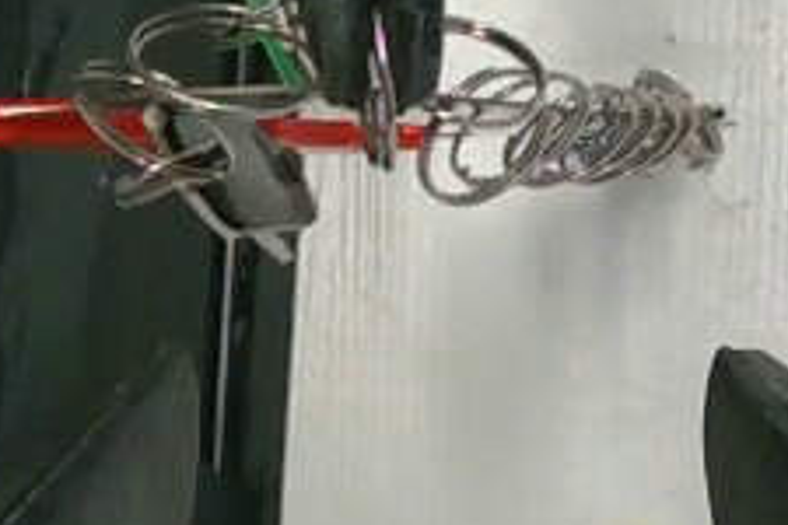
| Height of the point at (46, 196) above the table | 0.0 cm |
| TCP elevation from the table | 25.0 cm |
